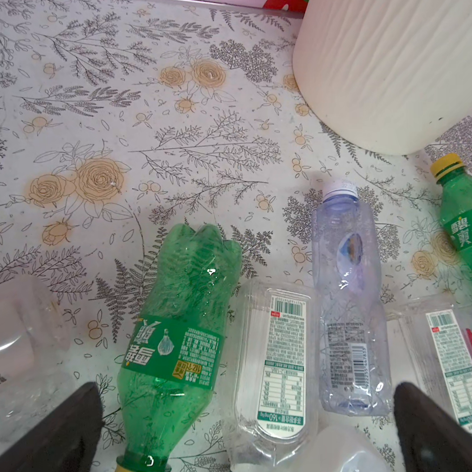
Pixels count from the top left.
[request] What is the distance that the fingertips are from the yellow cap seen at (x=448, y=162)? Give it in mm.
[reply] 346 millimetres
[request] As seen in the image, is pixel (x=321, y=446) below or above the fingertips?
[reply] Below
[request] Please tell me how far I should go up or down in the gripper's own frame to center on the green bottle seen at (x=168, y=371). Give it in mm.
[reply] Down by 59 millimetres
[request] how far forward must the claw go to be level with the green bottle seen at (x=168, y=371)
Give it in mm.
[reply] 60 millimetres
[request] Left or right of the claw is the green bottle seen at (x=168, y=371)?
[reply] Left
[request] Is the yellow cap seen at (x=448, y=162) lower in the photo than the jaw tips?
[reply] No
